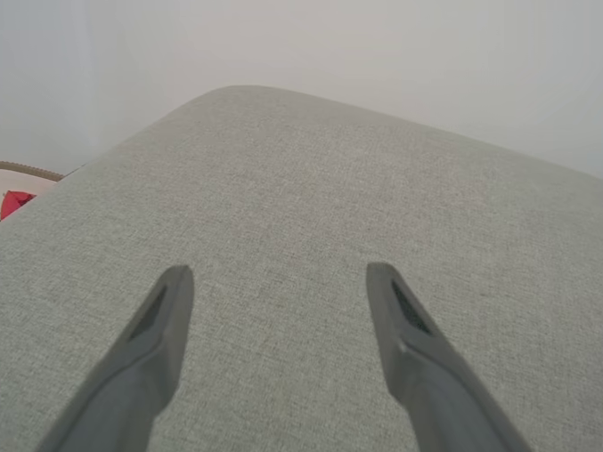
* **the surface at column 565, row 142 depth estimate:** 66.8 cm
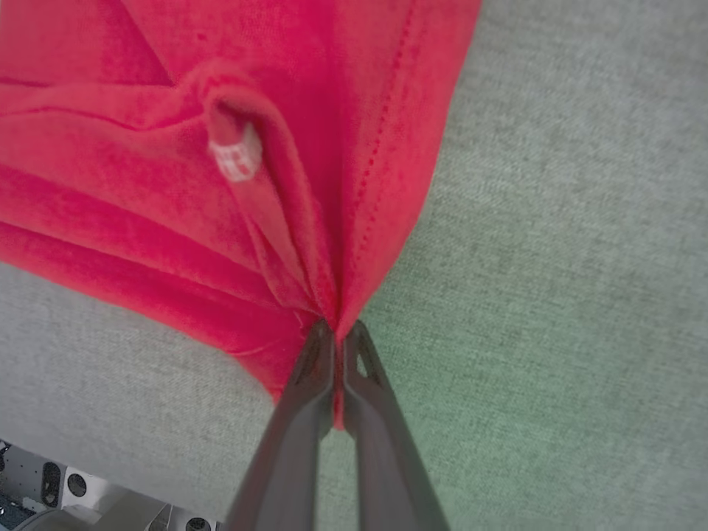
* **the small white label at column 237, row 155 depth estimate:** 7.9 cm
